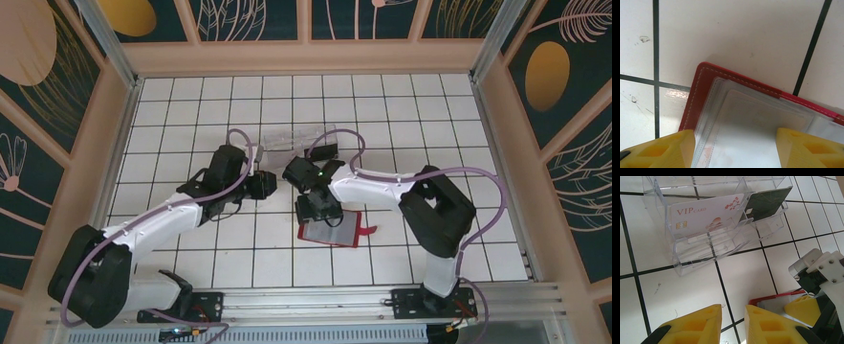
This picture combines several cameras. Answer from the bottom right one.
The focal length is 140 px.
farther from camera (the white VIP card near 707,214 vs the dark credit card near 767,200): the dark credit card
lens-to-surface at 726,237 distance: 221 mm
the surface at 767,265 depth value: 253 mm
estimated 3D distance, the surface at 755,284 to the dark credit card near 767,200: 130 mm
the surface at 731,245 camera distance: 223 mm
